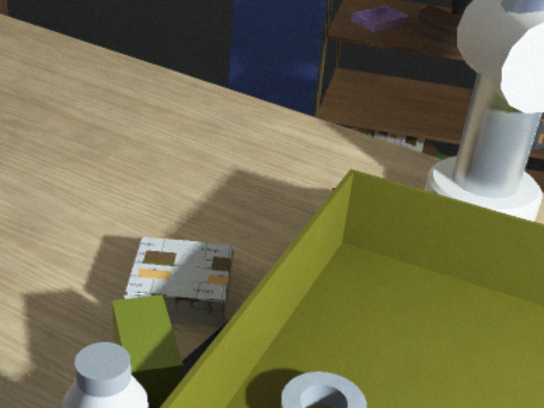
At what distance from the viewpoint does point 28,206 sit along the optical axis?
752mm

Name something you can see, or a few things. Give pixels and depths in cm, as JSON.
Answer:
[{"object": "box", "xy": [184, 278], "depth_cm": 63.7}, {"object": "block", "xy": [149, 347], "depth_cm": 52.9}]

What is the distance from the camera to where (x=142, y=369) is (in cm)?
51.1

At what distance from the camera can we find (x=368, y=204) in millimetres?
708

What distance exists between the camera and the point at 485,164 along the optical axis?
2.453 feet
